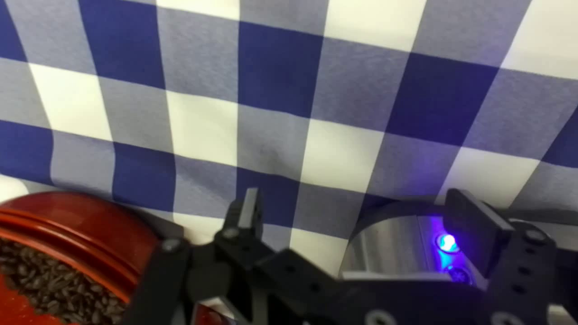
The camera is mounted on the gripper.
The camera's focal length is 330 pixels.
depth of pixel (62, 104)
20.2 cm
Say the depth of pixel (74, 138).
21.5 cm
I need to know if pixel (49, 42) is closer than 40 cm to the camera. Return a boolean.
true
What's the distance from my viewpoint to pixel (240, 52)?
16.6 cm
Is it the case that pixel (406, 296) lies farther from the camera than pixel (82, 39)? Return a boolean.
false
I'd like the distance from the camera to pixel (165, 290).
8.9 cm
